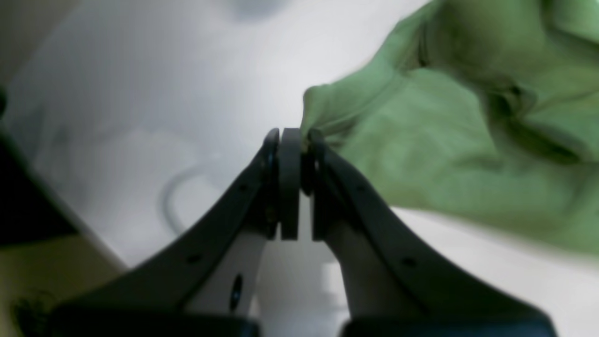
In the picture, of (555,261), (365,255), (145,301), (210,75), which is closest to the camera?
(145,301)

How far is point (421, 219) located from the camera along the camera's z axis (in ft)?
0.62

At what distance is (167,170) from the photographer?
0.27 m

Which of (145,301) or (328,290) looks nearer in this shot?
(145,301)

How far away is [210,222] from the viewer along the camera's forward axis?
2.71 inches

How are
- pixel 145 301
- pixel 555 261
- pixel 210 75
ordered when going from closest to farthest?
pixel 145 301
pixel 555 261
pixel 210 75

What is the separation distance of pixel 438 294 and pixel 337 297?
193 millimetres

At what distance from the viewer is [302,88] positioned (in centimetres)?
22.5

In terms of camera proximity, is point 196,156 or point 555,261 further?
point 196,156

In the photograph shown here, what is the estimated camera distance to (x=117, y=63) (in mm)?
279

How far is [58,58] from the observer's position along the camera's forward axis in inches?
11.76

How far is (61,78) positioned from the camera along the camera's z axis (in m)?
0.30

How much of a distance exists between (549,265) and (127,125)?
1.289ft

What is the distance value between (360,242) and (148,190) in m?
0.27

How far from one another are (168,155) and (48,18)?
0.792 feet

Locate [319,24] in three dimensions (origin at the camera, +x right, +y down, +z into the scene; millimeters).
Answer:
(17, -125, 222)

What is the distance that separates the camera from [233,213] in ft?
0.23

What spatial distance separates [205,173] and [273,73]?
0.384 feet

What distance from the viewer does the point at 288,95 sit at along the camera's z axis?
228mm

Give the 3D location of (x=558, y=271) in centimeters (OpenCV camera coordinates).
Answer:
(18.3, 7.2, 17.8)

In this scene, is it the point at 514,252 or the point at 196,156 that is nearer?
the point at 514,252

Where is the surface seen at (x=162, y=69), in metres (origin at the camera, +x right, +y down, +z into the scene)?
(-0.142, -0.103, 0.265)

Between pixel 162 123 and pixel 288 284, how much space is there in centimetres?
20.4
